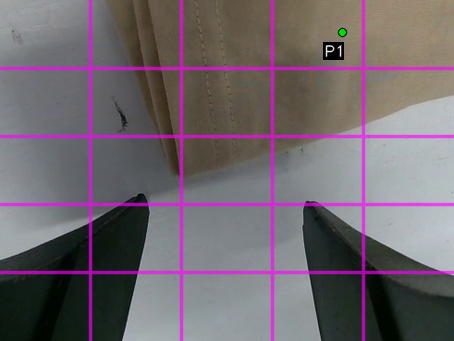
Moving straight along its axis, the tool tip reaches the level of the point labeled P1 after 39 mm.
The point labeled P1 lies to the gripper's right.
